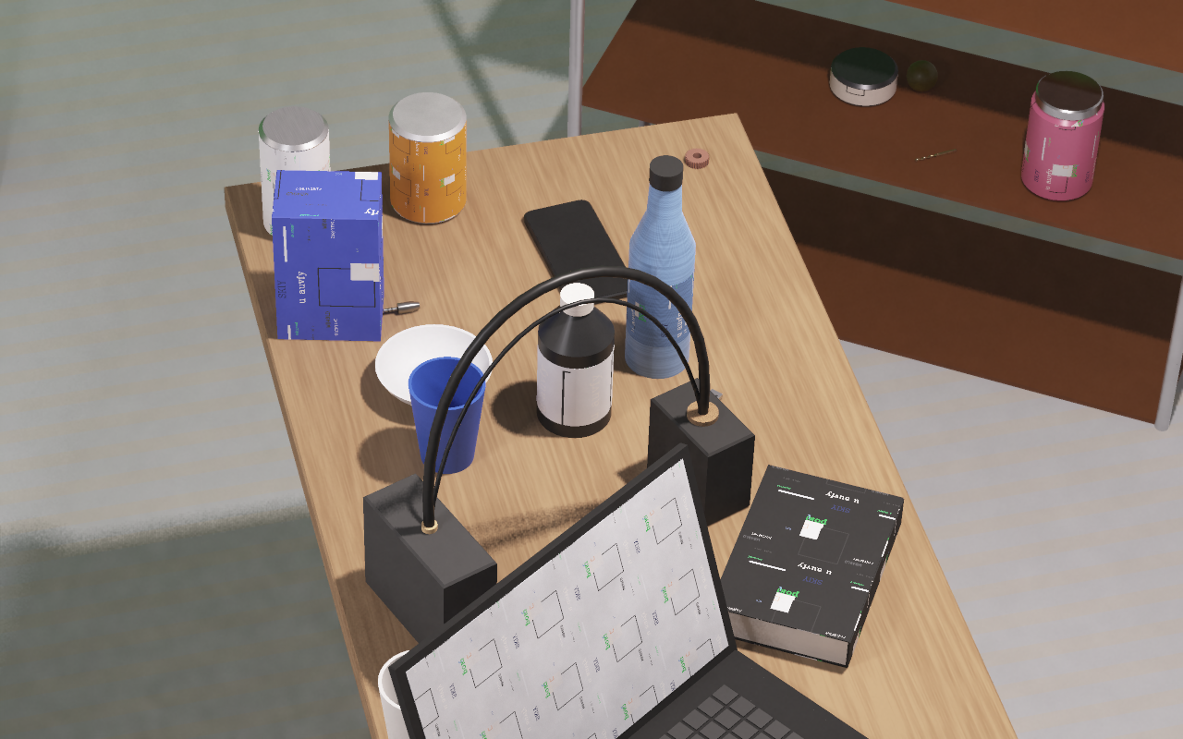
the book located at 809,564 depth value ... 10.0 feet.
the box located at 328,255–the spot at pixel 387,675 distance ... 1.6 feet.
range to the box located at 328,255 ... 10.5 feet.
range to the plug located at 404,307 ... 10.8 feet.
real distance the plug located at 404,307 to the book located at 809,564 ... 1.7 feet.
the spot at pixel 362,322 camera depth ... 10.7 feet.
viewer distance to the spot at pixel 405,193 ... 11.1 feet.
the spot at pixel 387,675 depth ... 9.4 feet.
